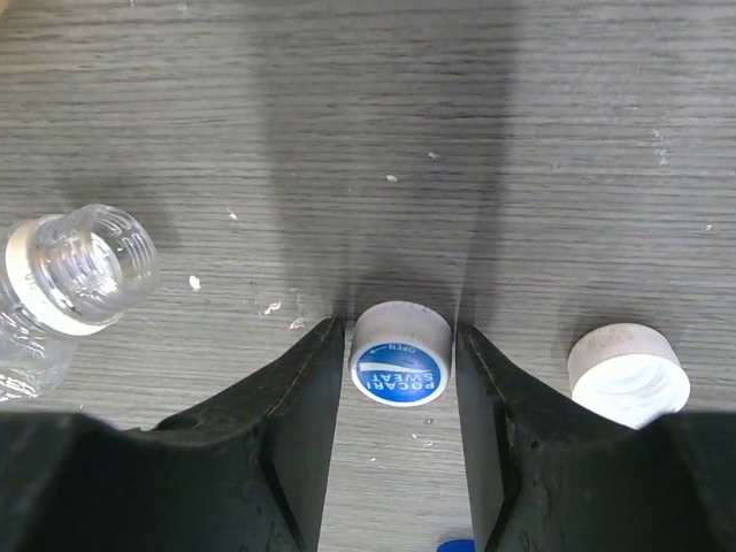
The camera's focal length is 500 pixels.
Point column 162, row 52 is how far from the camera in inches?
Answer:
4.5 inches.
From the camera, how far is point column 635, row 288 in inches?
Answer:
5.1 inches.
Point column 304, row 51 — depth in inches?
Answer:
4.3 inches.
